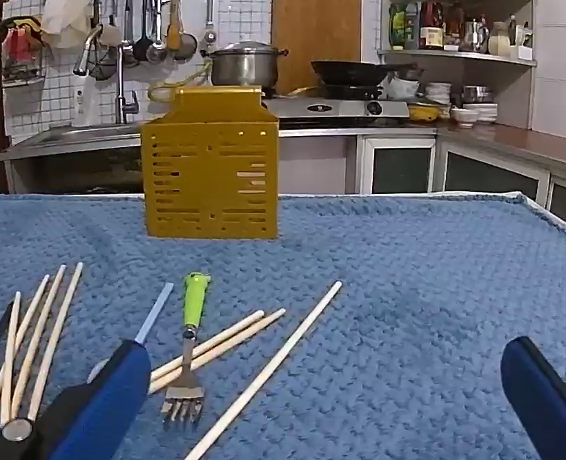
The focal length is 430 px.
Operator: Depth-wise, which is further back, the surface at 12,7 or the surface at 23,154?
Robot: the surface at 12,7
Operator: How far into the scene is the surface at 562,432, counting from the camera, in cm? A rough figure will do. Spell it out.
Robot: seven centimetres
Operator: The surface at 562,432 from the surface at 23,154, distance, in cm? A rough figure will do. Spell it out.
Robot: one hundred thirty-eight centimetres
